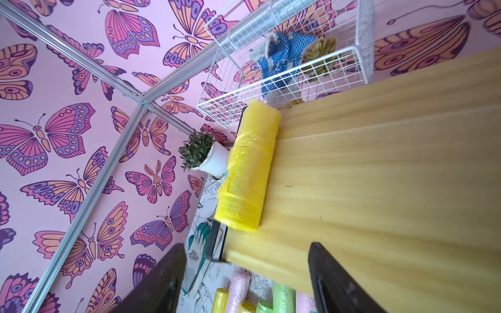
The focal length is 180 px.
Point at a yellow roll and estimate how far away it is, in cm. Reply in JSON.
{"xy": [242, 190], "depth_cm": 18.0}
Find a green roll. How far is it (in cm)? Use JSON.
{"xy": [284, 294], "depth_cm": 43.1}
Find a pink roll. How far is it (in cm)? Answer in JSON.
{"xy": [239, 284], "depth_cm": 50.8}
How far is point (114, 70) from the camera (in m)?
0.63
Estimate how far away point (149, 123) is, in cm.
76.6
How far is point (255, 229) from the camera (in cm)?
18.5
